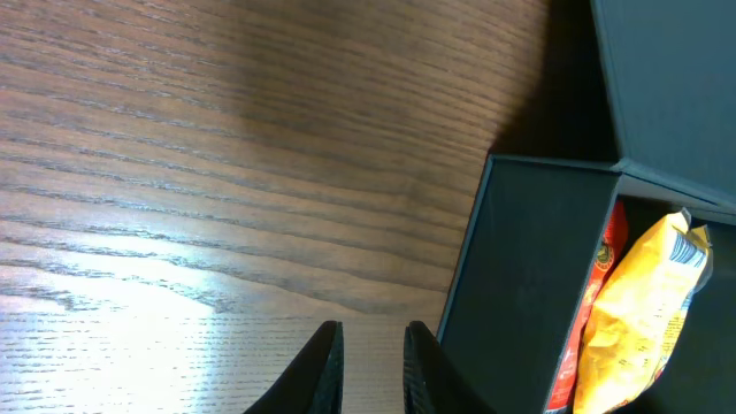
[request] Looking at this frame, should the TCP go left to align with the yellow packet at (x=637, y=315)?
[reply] no
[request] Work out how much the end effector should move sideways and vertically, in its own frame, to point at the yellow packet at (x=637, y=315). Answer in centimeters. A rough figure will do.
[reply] 17 centimeters to the right, 9 centimeters down
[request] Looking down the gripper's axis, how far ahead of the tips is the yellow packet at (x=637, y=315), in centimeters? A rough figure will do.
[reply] 11 centimeters
